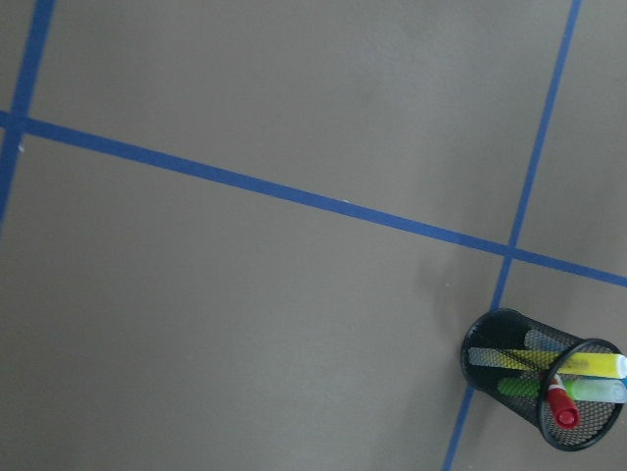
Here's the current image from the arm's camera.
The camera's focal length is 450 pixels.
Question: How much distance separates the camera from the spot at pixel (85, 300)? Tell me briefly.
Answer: The depth is 30 cm.

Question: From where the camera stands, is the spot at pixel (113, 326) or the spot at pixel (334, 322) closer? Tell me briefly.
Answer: The spot at pixel (113, 326), it seems.

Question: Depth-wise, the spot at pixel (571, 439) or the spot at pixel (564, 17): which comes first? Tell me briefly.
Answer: The spot at pixel (571, 439) is in front.

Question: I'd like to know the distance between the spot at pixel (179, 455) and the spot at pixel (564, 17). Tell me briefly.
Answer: About 49 cm, straight-line.

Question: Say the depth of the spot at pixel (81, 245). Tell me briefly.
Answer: 30 cm.

